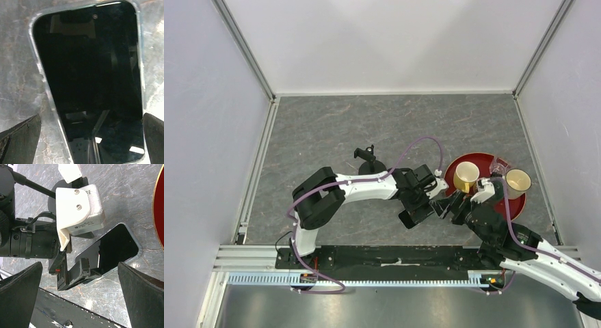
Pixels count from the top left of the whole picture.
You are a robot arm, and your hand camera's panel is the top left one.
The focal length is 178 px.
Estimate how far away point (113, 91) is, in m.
0.139
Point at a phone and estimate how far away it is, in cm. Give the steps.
Location: (91, 86)
Opposite edges: (47, 95), (143, 76)
Size in the image = sqrt((143 - 47)**2 + (95 - 76)**2) = 98 px
Real size ~ 7.4 cm
Distance = focal length * real size / size in the image = 178 * 7.4 / 98 = 13.4 cm
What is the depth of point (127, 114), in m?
0.150
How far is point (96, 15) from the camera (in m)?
0.113
